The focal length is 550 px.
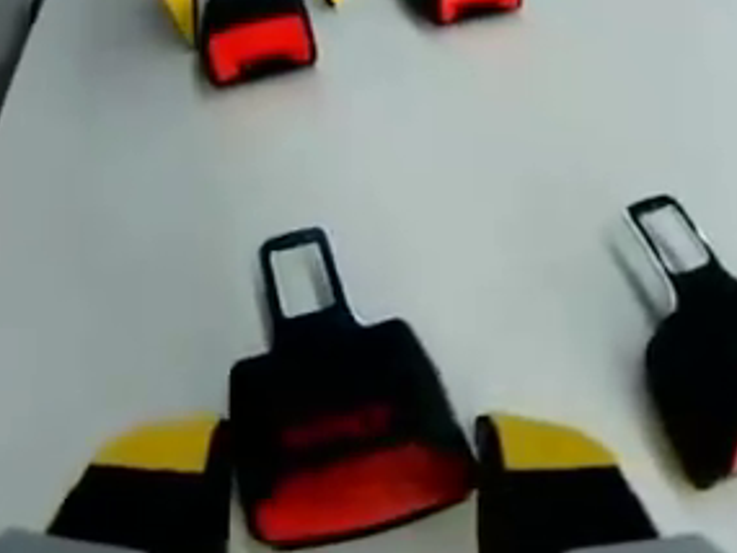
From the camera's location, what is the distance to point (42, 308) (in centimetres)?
16.6

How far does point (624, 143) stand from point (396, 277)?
105 mm

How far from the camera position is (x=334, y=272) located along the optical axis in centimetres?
15.3

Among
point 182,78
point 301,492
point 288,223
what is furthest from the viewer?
point 182,78

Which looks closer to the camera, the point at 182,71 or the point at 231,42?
the point at 231,42

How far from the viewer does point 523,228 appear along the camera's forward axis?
0.557 ft

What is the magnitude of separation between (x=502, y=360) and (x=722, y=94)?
0.169m

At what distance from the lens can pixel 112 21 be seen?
0.290m

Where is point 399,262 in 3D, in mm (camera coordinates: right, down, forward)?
(9, -4, 167)

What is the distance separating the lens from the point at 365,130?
0.203m

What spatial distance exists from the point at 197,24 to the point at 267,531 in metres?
0.248

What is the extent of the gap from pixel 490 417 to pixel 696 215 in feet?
0.374

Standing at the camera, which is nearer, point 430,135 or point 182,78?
point 430,135

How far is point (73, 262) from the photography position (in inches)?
6.97

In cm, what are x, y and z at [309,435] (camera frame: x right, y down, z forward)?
(-1.2, 3.3, 10.9)

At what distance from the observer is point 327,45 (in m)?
0.242

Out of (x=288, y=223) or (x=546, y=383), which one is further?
(x=288, y=223)

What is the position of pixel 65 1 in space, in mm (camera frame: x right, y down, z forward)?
(-229, -200, 326)

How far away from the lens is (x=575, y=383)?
13.9cm

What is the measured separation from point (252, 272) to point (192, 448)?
7.9cm

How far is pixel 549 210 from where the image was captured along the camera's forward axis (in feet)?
0.567

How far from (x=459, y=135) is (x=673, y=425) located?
0.128 metres

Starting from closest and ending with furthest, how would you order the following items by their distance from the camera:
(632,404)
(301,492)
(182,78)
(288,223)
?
(301,492) < (632,404) < (288,223) < (182,78)
